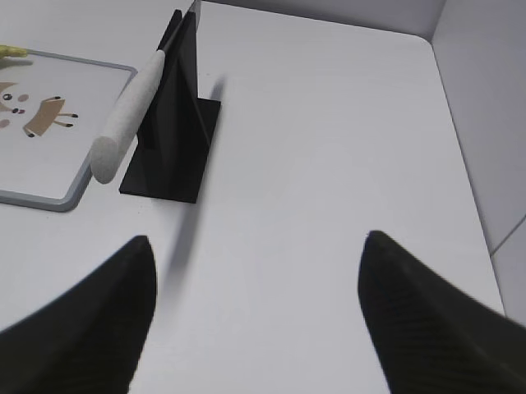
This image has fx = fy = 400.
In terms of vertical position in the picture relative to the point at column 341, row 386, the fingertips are further up.
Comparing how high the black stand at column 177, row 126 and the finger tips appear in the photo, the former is higher.
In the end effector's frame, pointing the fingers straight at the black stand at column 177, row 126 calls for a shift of 3.0 inches to the left and 1.7 inches down.
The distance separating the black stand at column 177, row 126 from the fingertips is 12.0 inches.
